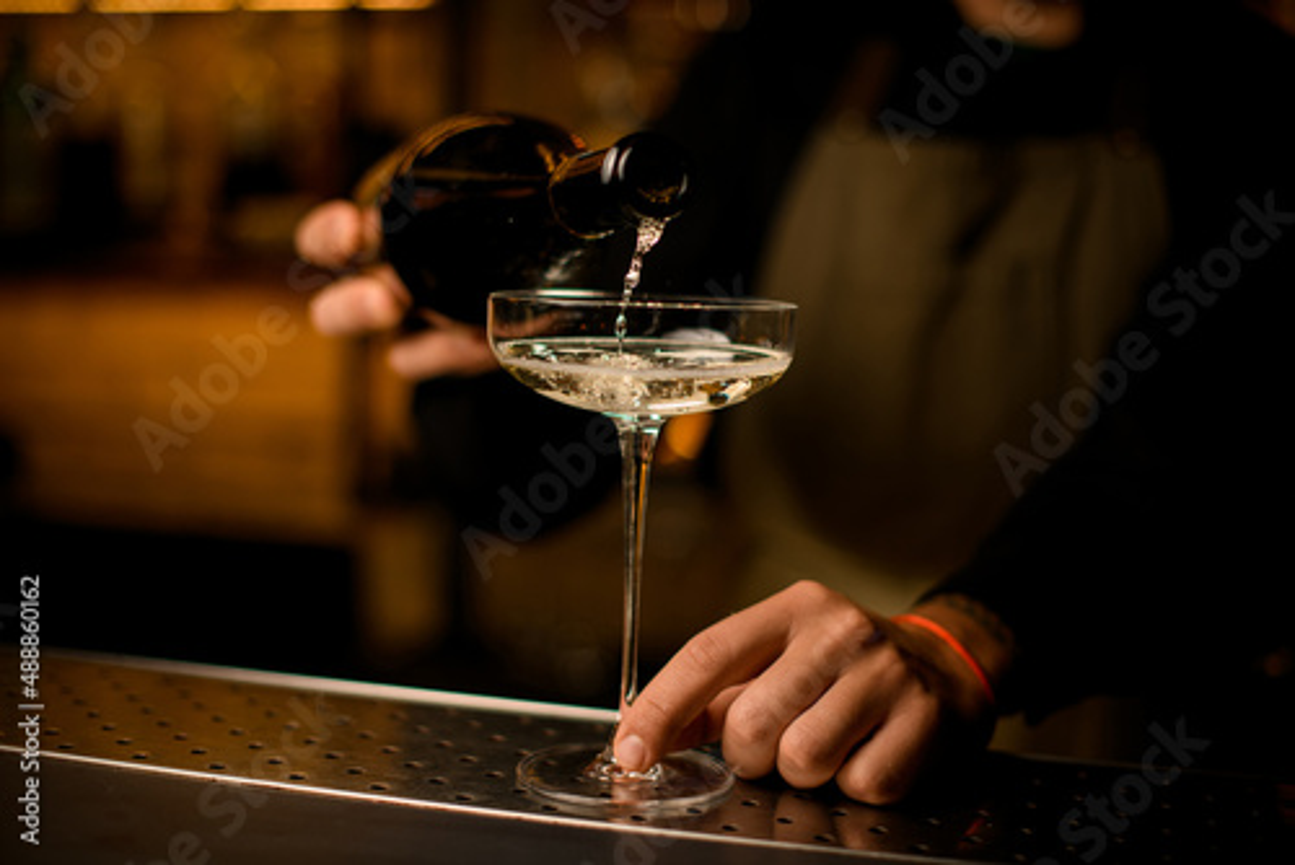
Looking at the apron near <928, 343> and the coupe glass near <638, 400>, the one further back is the apron.
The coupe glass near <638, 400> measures 8.8 centimetres across.
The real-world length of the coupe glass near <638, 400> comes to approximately 17.1 centimetres.
